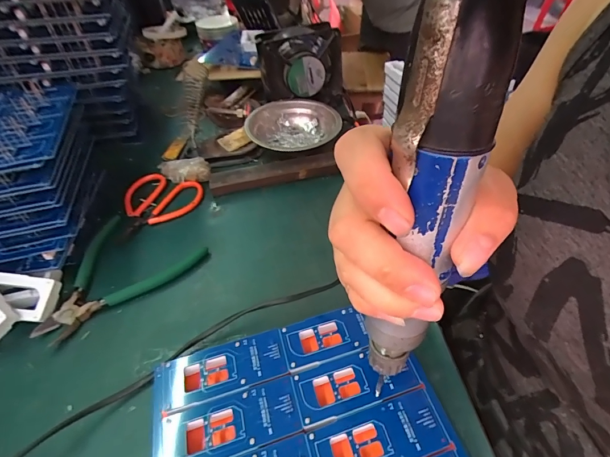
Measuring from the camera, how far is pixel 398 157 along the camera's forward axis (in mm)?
129

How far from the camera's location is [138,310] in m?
0.347

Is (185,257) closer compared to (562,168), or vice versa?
(562,168)

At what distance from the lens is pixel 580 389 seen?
0.152 metres

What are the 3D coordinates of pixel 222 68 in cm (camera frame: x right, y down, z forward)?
(-14.2, -28.2, 64.0)

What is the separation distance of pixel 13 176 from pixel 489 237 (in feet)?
1.245

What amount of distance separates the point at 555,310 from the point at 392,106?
0.591 meters

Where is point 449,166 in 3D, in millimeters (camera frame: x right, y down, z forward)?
(52, -22, 121)

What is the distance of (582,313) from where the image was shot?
152 millimetres

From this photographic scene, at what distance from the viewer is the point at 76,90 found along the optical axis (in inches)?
19.20

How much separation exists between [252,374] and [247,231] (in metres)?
0.175

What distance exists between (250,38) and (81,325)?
559 mm

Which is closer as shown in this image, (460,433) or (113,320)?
(460,433)

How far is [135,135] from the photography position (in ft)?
1.832

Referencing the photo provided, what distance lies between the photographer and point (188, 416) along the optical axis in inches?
9.91

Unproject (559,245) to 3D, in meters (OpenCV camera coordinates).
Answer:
(0.129, 0.008, 0.166)

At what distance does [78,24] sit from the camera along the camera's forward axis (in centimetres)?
45.5

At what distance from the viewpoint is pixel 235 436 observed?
0.240 metres

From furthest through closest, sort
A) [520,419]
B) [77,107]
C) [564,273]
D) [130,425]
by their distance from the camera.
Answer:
[77,107]
[130,425]
[520,419]
[564,273]

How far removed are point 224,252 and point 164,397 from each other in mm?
157

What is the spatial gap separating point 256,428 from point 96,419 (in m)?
0.128

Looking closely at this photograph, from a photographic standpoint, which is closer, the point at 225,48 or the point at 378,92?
the point at 225,48

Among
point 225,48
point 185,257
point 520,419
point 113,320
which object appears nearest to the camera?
point 520,419
